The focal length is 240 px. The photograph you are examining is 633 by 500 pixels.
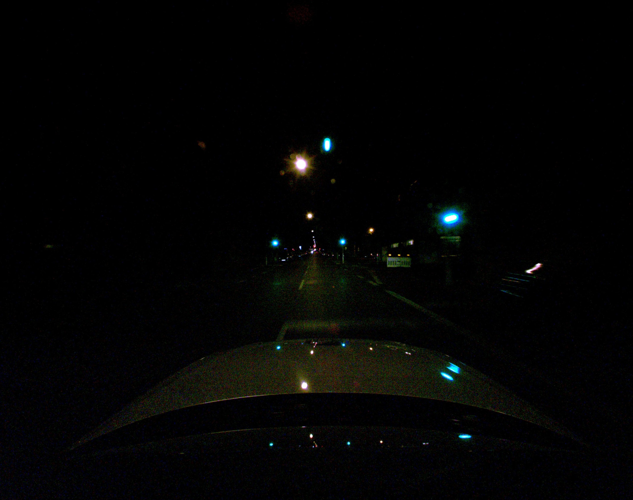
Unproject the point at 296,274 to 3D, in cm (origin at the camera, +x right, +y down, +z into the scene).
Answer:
(-173, 179, 1654)

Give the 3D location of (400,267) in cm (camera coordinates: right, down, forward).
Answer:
(698, 167, 2089)

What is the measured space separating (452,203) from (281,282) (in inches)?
333

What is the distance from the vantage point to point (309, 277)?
46.2 feet

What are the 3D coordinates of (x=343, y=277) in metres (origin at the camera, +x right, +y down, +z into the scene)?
(1.35, 1.70, 14.32)

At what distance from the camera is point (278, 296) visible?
327 inches

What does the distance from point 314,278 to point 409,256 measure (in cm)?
1510

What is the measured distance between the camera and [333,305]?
6.78 m

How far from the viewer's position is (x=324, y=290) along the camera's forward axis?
9410 millimetres

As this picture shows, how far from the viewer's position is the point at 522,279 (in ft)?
10.3

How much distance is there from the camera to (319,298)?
7.80m

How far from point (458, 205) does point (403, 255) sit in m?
18.4

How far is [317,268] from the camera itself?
71.5 ft

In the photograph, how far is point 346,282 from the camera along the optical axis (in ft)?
38.3

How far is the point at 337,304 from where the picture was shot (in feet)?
22.8
